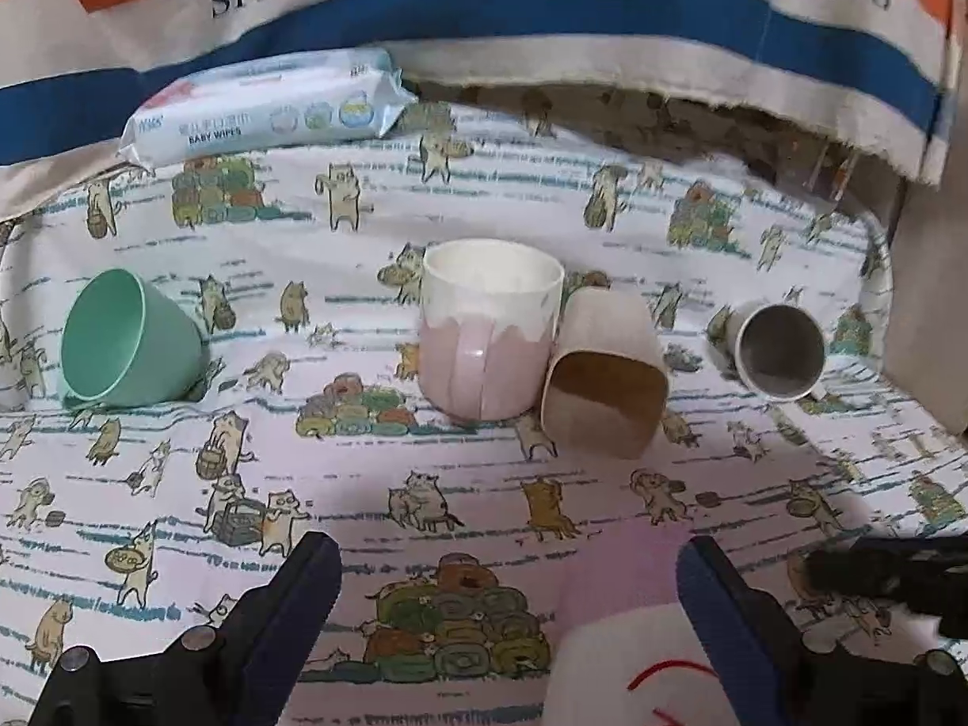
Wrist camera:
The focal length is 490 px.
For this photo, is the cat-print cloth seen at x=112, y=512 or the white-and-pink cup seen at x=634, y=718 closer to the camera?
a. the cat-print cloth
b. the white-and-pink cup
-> b
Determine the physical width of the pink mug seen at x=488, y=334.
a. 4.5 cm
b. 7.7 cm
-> b
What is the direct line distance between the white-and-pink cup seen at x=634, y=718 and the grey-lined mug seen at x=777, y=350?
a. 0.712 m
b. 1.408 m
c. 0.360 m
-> c
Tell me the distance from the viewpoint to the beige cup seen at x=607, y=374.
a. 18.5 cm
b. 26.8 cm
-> b
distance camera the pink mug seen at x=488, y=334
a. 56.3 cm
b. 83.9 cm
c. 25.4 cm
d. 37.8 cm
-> c
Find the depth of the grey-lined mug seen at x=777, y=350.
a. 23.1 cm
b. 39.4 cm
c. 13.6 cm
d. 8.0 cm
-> b
